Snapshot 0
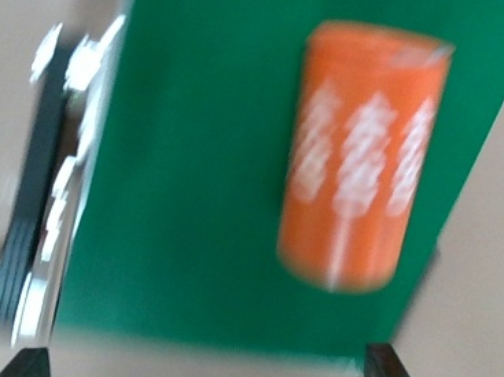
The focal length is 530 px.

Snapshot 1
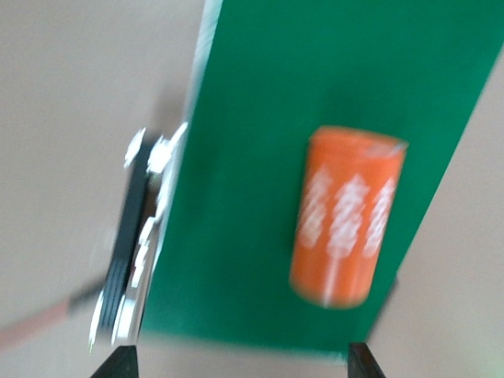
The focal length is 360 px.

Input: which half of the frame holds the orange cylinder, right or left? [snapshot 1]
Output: right
